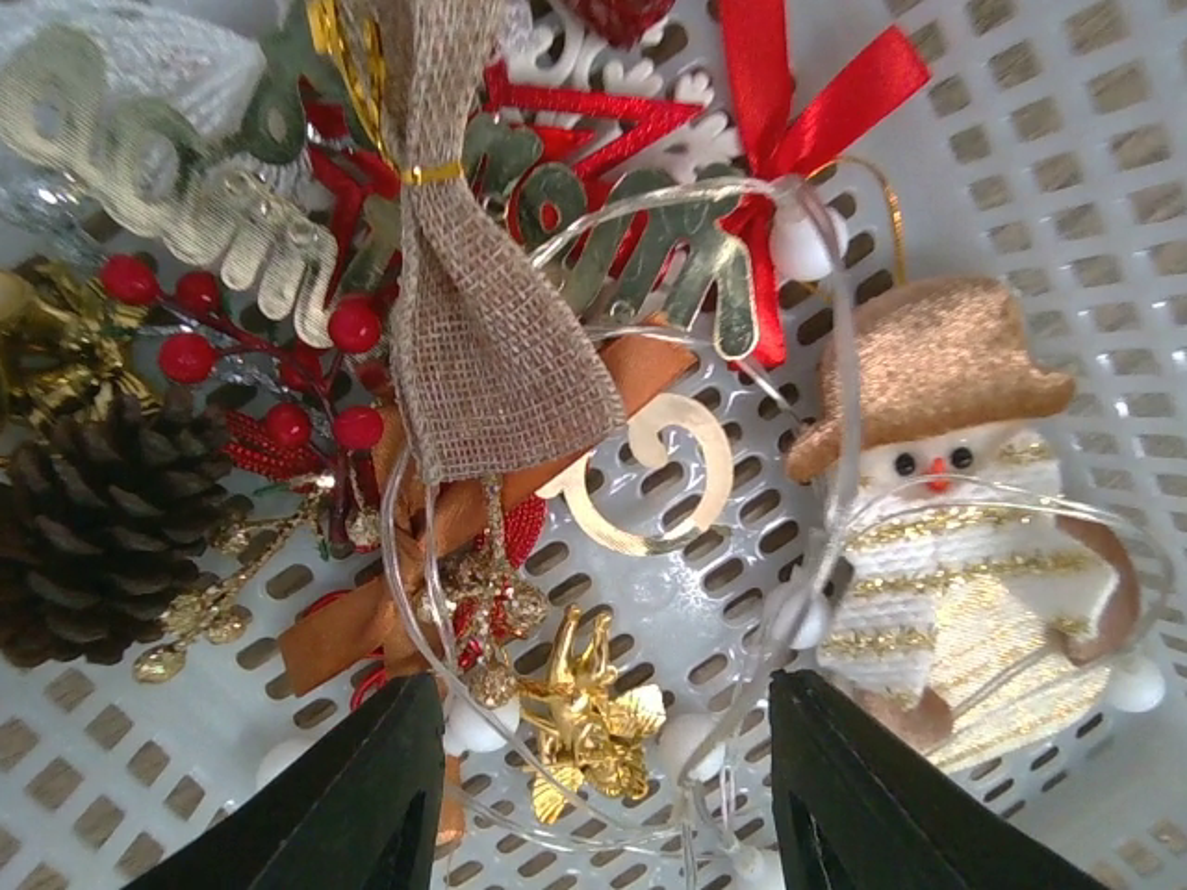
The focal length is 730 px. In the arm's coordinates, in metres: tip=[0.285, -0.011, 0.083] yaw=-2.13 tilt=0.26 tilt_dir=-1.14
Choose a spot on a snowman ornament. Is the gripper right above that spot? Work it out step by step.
Snowman ornament: pixel (983, 612)
Where the gripper would land: (560, 542)
Offset right in the image ≈ 0.095 m
Offset up in the image ≈ -0.018 m
Image right, in the arm's axes = (cos(yaw), sin(yaw)) = (cos(-2.13), sin(-2.13)) = (-0.531, -0.848)
Image up, in the arm's axes = (-sin(yaw), cos(yaw)) = (0.848, -0.531)
Move = offset right × image right + offset up × image up = 0.095 × (-0.531, -0.848) + (-0.018) × (0.848, -0.531) = (-0.066, -0.071) m
Target = tip + move = (0.285, -0.011) + (-0.066, -0.071) = (0.219, -0.082) m
Length of the move = √((-0.066)² + (-0.071)²) = 0.097 m
Lined up (within 0.02 m)? 0.097 ≥ 0.02, so no
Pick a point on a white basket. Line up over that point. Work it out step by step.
White basket: pixel (1035, 165)
Where the gripper would land: (560, 542)
Offset right in the image ≈ 0.089 m
Offset up in the image ≈ 0.077 m
Image right, in the arm's axes = (cos(yaw), sin(yaw)) = (cos(-2.13), sin(-2.13)) = (-0.531, -0.848)
Image up, in the arm's axes = (-sin(yaw), cos(yaw)) = (0.848, -0.531)
Move = offset right × image right + offset up × image up = 0.089 × (-0.531, -0.848) + 0.077 × (0.848, -0.531) = (0.018, -0.116) m
Target = tip + move = (0.285, -0.011) + (0.018, -0.116) = (0.303, -0.127) m
Length of the move = √(0.018² + (-0.116)²) = 0.117 m
Lined up before moving (within 0.02 m)? 0.117 ≥ 0.02, so no
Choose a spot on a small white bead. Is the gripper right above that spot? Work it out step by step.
Small white bead: pixel (1135, 690)
Where the gripper would land: (560, 542)
Offset right in the image ≈ 0.145 m
Offset up in the image ≈ -0.047 m
Image right, in the arm's axes = (cos(yaw), sin(yaw)) = (cos(-2.13), sin(-2.13)) = (-0.531, -0.848)
Image up, in the arm's axes = (-sin(yaw), cos(yaw)) = (0.848, -0.531)
Move = offset right × image right + offset up × image up = 0.145 × (-0.531, -0.848) + (-0.047) × (0.848, -0.531) = (-0.117, -0.098) m
Target = tip + move = (0.285, -0.011) + (-0.117, -0.098) = (0.168, -0.109) m
Length of the move = √((-0.117)² + (-0.098)²) = 0.153 m
Lined up (within 0.02 m)? 0.153 ≥ 0.02, so no
